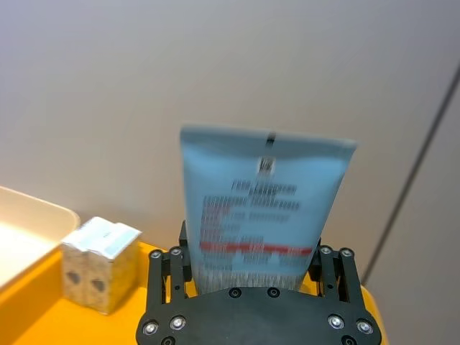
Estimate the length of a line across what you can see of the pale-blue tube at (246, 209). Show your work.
True size ≈ 6.7 cm
Opposite edges: (186, 209), (329, 209)
Size in pixels = 329 − 186 = 143 px
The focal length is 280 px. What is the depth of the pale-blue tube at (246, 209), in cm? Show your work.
Depth = focal length × true size ÷ size in pixels = 280 × 6.7 ÷ 143 = 13.1 cm
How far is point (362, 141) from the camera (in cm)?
27.8
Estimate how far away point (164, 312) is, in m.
0.113
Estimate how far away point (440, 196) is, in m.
0.275
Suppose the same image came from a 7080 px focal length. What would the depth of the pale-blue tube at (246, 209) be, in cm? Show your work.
Depth = focal length × true size ÷ size in pixels = 7080 × 6.7 ÷ 143 = 331.7 cm
